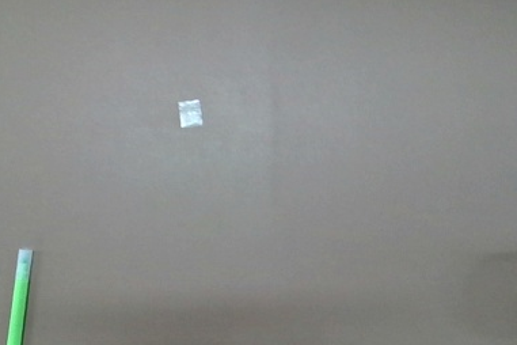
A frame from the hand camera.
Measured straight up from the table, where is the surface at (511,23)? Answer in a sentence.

The surface at (511,23) is 0.000 meters above the table.

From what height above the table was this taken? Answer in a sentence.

The camera is 0.593 meters above the table.

